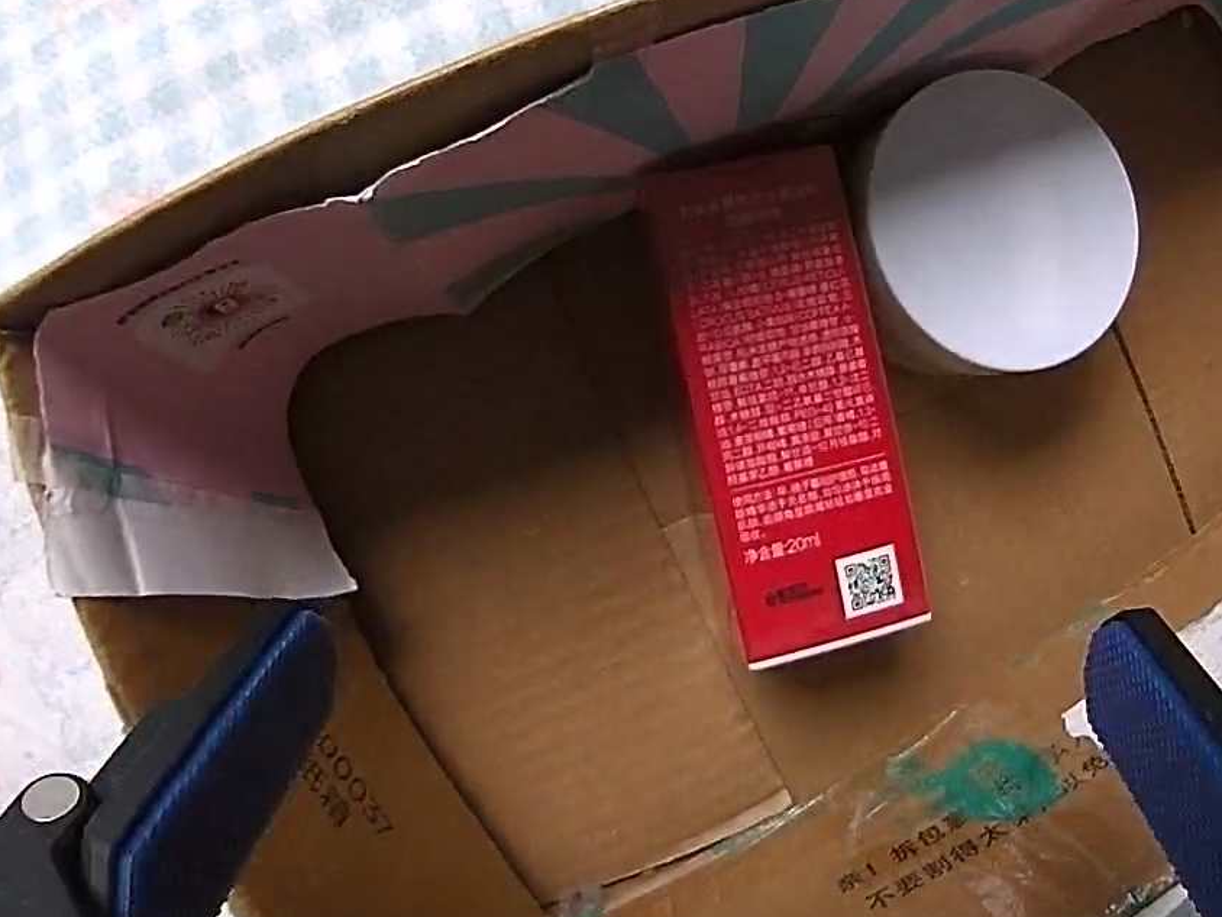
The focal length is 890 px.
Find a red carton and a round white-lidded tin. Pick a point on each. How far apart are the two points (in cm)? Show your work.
Red carton: pixel (795, 400), depth: about 17.7 cm
Round white-lidded tin: pixel (998, 226), depth: about 18.4 cm
Gap across the image: about 5.8 cm
Depth gap = 18.4 - 17.7 = 0.7 cm
Straight-line distance = sqrt(gap across the image^2 + depth gap^2) = sqrt(5.8^2 + 0.7^2) = 5.8 cm
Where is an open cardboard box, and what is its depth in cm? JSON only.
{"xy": [1005, 864], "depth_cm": 14.3}
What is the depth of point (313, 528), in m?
0.18
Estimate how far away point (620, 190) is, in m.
0.18
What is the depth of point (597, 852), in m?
0.20
